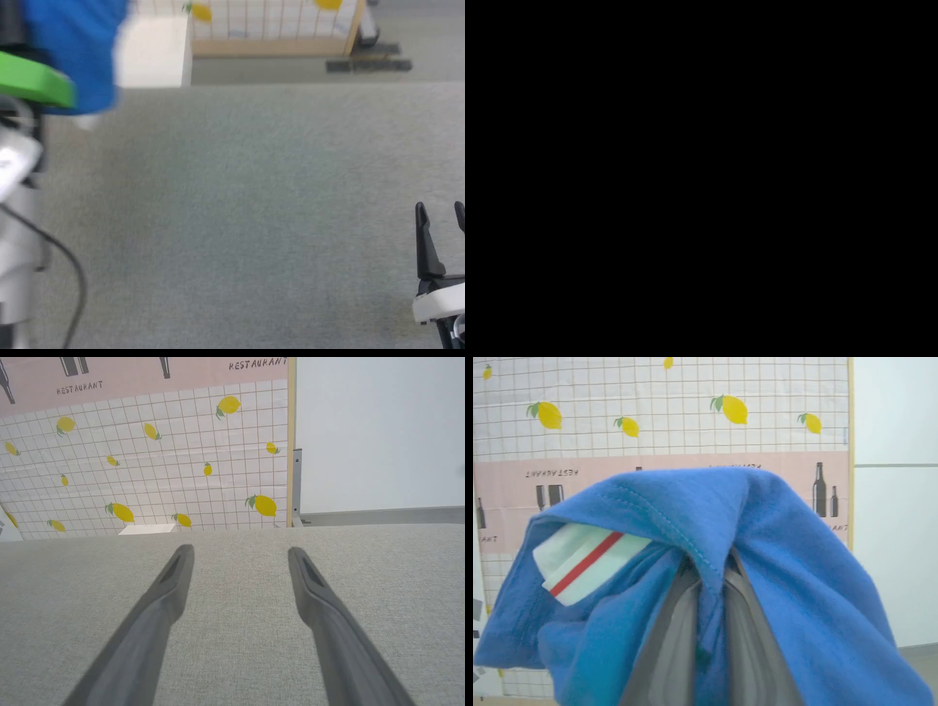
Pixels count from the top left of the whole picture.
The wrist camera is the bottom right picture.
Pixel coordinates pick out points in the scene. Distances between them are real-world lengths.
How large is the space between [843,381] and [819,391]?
8.1cm

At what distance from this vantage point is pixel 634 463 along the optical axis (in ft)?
2.334

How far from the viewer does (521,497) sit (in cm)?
71.5

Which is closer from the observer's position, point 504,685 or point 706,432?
point 706,432

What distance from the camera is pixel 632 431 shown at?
0.703 meters

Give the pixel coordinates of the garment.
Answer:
(779, 560)

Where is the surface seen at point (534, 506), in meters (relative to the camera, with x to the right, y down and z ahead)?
(-0.532, -0.077, 0.718)

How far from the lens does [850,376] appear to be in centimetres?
71.0

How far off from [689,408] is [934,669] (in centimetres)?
137.4

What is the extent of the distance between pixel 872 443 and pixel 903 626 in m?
0.769

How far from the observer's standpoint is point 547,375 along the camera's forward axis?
670 mm

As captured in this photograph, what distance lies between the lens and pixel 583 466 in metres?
0.710

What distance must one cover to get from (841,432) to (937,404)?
1.850 feet

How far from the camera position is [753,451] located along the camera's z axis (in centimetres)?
72.6

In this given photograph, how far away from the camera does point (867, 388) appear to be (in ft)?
2.902

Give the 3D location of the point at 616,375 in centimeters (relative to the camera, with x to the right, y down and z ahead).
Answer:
(-26.5, -46.4, 68.1)

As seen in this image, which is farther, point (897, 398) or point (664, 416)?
point (897, 398)

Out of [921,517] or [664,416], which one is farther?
[921,517]
